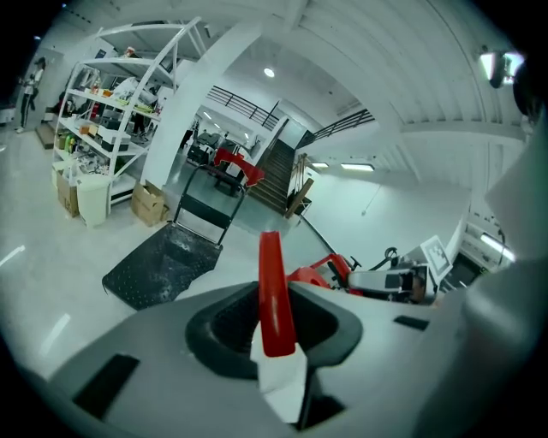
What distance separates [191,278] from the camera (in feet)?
2.585

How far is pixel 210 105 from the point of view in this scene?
503.4cm

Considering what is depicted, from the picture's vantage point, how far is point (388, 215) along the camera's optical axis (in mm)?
2124

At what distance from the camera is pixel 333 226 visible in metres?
3.490

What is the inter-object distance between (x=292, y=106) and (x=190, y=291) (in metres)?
8.900

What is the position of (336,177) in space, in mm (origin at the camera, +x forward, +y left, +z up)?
(4302, -2377, 1518)

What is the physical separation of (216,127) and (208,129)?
1.605ft

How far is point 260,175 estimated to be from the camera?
239.1cm

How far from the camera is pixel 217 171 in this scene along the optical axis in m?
1.021

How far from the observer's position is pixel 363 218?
2685mm

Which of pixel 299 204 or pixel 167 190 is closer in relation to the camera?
pixel 167 190

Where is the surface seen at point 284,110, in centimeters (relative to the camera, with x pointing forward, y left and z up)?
(675.3, -82.2, 687.3)

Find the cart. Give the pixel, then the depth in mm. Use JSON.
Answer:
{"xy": [163, 265], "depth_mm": 717}

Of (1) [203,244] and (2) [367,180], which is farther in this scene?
(2) [367,180]

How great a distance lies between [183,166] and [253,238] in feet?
8.310

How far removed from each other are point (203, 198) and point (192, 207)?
859mm

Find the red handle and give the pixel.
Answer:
[274,295]

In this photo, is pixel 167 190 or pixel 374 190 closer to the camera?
pixel 167 190

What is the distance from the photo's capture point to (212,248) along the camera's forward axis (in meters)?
1.162
